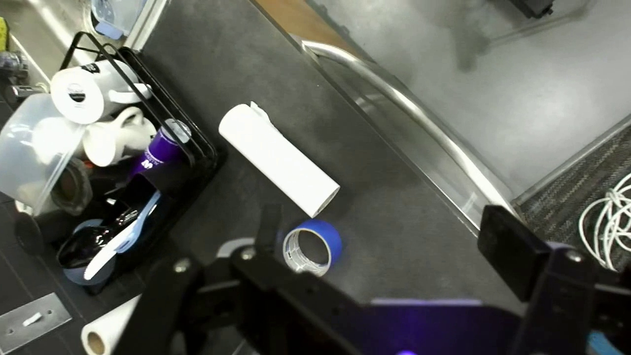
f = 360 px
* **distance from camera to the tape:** 0.57 metres
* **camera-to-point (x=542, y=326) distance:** 0.08 metres
